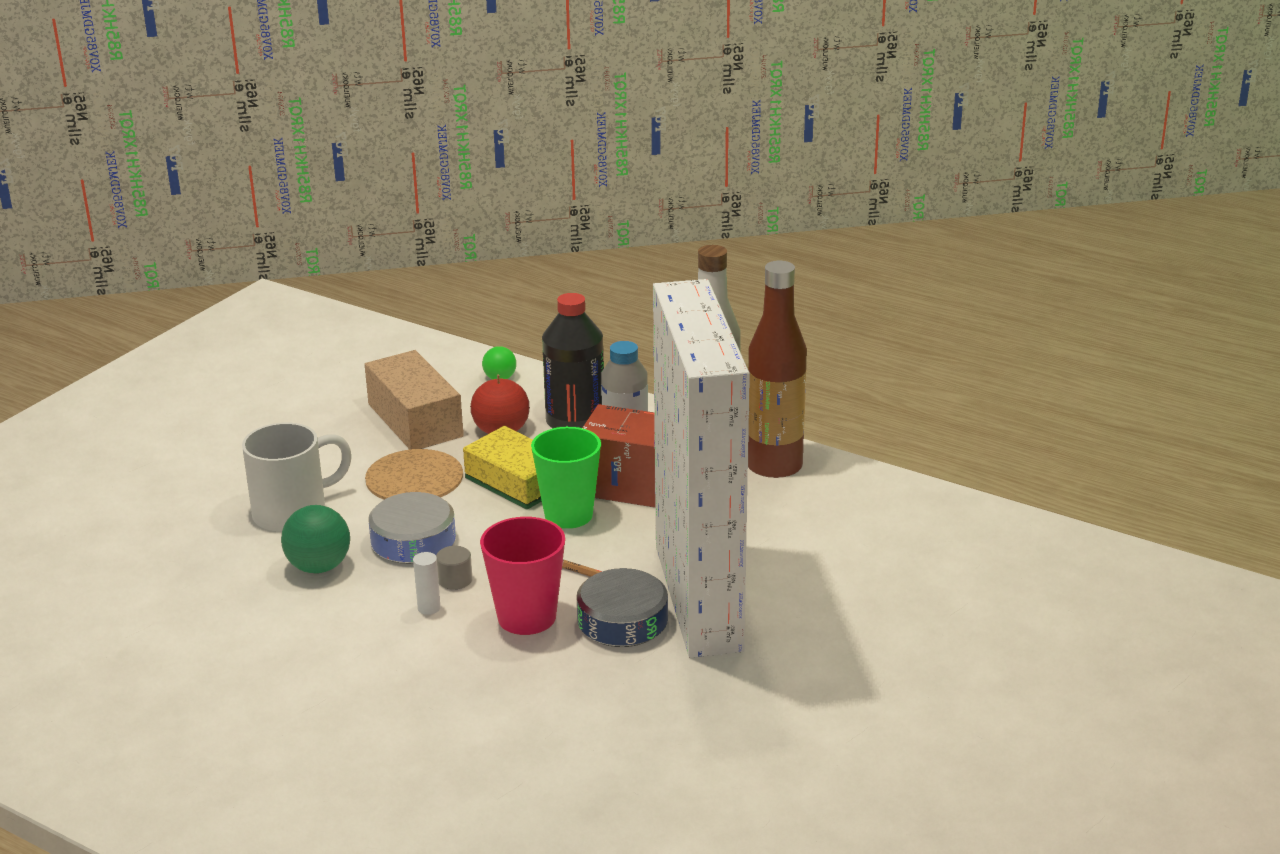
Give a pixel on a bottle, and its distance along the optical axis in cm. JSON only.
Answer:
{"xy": [572, 364], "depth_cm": 200.9}

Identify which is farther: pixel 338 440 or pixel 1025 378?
pixel 1025 378

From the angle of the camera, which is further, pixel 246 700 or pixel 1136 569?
pixel 1136 569

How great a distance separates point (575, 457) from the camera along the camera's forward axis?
1.91m

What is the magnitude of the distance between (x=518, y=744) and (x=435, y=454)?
0.49 meters

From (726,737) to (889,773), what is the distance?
0.469 ft

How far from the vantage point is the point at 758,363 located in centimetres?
190.8

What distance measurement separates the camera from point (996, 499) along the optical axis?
1.93 m

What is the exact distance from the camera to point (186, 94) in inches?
165.46

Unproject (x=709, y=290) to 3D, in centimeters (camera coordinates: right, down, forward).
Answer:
(6.3, -12.4, 169.5)

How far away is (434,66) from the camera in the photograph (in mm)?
4276

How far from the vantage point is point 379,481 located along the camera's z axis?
196.4cm

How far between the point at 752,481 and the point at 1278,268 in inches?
113.46

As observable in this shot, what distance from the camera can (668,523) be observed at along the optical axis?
1.75m

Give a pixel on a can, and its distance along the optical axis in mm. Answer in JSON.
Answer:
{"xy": [622, 607], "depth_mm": 1711}

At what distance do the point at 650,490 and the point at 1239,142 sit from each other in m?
3.33

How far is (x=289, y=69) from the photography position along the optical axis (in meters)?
4.22

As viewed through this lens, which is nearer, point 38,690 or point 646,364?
point 38,690

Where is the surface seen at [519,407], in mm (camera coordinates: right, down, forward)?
(-131, -21, 2021)
